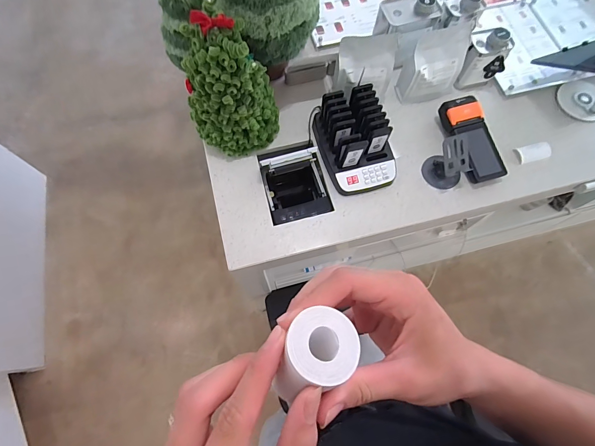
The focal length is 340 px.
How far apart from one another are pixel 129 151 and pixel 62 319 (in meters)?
0.802

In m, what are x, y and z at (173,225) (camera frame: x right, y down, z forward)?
(-0.569, 0.013, 1.515)

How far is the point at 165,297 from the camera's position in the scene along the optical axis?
54.87 inches

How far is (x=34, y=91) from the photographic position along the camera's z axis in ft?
5.812

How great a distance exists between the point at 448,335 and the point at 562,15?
3.616ft

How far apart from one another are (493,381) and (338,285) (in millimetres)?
140

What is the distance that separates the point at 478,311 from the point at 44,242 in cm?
180.5

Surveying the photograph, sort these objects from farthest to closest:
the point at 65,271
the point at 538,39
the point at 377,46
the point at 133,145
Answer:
the point at 133,145 > the point at 65,271 > the point at 538,39 > the point at 377,46

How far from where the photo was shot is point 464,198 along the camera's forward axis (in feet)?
2.570

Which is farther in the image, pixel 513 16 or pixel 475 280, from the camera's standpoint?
pixel 475 280

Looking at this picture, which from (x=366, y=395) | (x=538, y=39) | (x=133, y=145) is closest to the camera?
(x=366, y=395)

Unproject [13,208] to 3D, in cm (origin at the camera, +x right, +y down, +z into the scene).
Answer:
(-116.3, -6.0, 133.5)

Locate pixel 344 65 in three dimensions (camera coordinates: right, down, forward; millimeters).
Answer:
(105, -352, 755)

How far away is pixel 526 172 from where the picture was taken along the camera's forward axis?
2.576ft

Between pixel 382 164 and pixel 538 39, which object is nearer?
pixel 382 164

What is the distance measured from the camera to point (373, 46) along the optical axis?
0.736m

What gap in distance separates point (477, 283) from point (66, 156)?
1922 millimetres

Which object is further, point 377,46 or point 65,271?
point 65,271

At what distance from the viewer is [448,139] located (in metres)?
0.722

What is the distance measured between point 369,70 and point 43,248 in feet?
4.992

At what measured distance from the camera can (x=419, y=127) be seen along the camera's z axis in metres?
0.833

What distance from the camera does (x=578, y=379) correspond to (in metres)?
1.237

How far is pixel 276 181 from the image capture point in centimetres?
88.6
